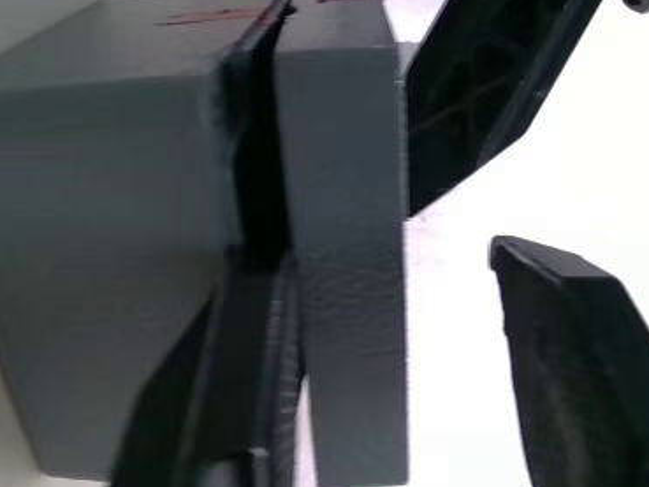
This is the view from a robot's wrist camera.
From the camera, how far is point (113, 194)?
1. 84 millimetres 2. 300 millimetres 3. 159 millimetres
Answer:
1
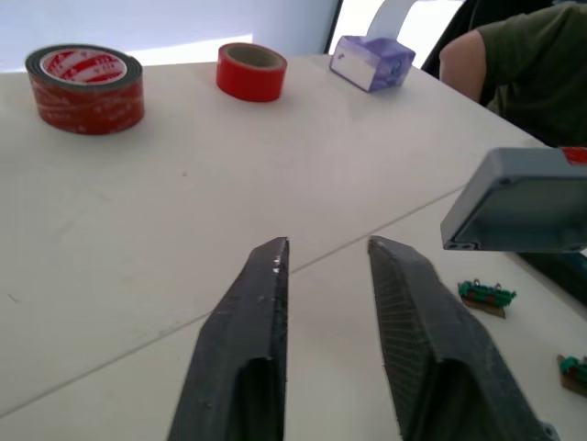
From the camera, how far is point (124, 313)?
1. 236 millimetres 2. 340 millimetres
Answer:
1
